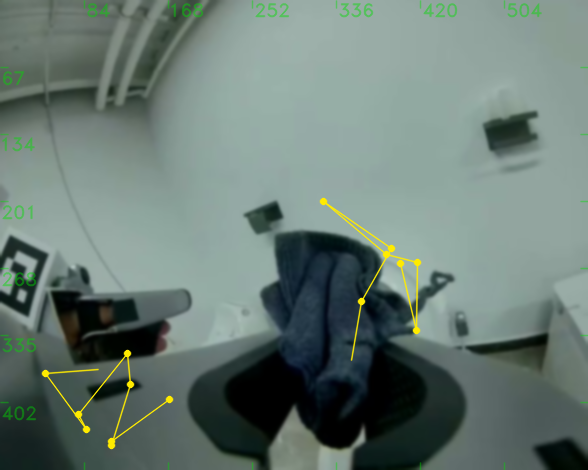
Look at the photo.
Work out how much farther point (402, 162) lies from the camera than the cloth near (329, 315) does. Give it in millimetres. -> 553
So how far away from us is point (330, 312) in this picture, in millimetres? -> 85
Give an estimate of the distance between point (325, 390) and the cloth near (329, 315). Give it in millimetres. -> 32
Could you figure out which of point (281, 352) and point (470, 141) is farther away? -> point (470, 141)
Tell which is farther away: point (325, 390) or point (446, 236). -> point (446, 236)
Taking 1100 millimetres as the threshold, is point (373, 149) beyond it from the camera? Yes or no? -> No
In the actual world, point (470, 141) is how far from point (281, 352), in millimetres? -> 814
